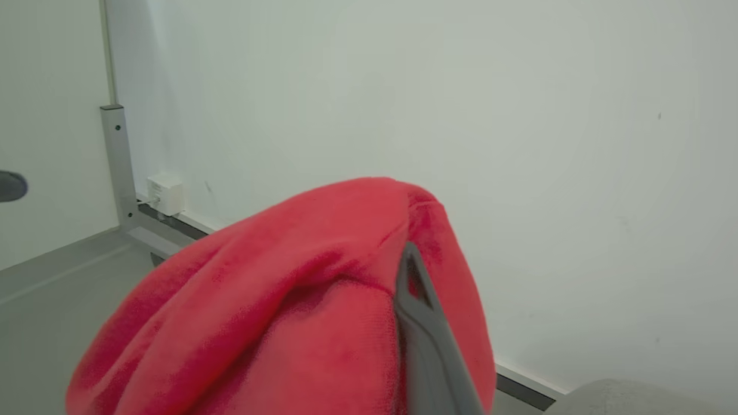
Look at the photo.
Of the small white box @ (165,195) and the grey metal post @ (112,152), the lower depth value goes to the grey metal post.
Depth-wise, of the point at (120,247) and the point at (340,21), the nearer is the point at (340,21).
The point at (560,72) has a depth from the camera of 53.0 centimeters.
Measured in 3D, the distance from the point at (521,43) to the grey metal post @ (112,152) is 86.9 centimeters.
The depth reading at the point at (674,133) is 48.0 centimeters.
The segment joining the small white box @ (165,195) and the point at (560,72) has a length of 96.6 centimeters.
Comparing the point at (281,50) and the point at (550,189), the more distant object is the point at (281,50).
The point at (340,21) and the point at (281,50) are 14.5 centimeters apart.
